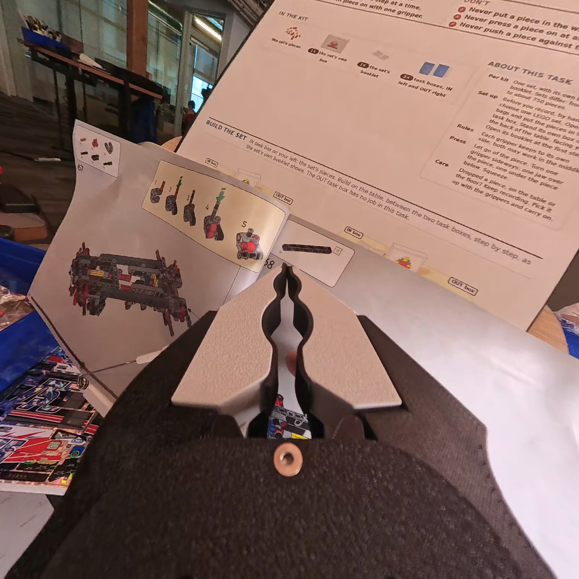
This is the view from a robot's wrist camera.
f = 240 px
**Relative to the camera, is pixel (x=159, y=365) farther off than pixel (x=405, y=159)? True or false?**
false

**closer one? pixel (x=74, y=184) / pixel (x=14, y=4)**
Closer: pixel (x=74, y=184)

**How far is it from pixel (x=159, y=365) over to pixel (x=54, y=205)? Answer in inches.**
Just about 113.4 inches.

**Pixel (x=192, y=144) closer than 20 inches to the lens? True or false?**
true

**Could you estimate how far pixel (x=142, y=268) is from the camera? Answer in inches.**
Pixel (x=142, y=268) sits about 7.8 inches away.

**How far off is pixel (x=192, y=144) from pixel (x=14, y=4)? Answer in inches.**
324.8 inches

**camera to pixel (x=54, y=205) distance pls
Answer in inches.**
Estimated at 81.0 inches.

